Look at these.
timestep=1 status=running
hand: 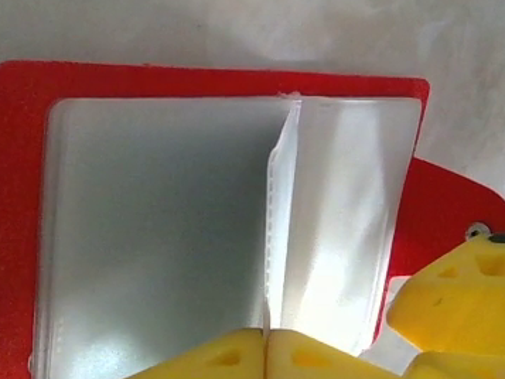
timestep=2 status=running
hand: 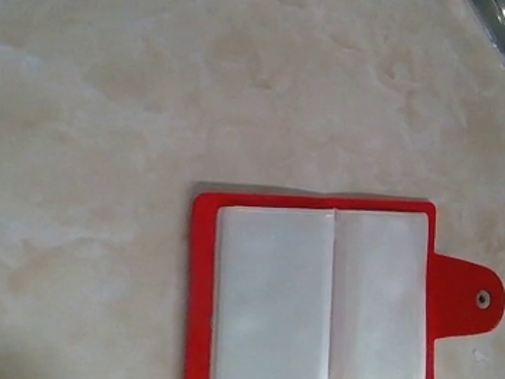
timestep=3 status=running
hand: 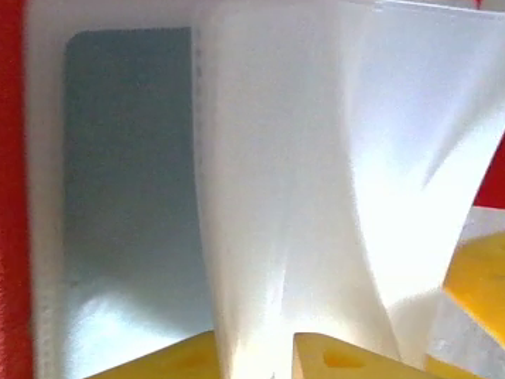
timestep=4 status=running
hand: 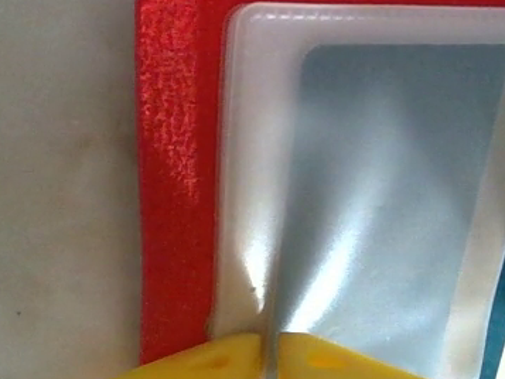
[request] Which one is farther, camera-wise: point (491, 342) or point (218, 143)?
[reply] point (491, 342)
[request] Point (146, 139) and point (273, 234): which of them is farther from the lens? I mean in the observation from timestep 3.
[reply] point (273, 234)
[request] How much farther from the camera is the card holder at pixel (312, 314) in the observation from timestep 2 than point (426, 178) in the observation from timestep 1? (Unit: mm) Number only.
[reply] 64
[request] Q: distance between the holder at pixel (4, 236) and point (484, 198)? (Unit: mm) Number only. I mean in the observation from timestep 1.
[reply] 158
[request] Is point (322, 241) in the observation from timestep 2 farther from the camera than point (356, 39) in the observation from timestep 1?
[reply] Yes
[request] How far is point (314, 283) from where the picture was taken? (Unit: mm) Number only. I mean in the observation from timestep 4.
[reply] 91
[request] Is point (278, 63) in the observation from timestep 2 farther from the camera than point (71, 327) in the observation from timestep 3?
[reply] Yes
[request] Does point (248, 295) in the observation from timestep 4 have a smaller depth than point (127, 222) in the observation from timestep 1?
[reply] Yes
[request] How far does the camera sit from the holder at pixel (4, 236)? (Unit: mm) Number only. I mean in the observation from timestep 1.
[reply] 95
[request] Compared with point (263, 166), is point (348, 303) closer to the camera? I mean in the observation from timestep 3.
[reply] No
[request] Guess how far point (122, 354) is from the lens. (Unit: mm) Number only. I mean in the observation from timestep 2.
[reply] 219
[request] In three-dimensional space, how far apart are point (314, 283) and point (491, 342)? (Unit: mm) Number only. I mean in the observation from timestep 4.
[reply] 51
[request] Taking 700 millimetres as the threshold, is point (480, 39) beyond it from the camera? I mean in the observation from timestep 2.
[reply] No
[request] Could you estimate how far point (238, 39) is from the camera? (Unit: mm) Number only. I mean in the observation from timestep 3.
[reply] 101
